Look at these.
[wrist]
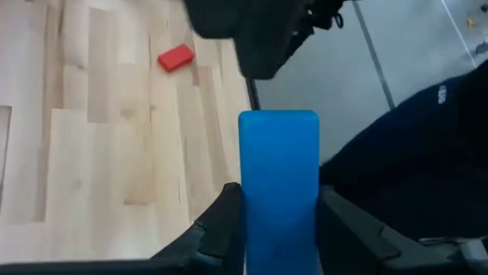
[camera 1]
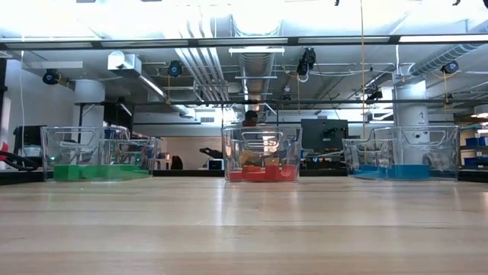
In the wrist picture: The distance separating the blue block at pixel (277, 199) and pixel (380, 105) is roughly 2.30 m.
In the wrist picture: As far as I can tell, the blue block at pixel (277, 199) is 0.09 m from the camera.
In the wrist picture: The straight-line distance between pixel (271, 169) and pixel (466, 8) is 4.15 m.
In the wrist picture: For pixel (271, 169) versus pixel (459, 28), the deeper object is pixel (459, 28).
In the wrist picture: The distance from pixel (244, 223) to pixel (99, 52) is 0.50 m.
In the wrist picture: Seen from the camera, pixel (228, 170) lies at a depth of 0.51 m.
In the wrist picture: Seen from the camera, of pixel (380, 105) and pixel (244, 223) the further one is pixel (380, 105).
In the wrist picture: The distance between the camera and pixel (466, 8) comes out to 3.18 m.
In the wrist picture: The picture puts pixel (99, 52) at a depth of 0.49 m.
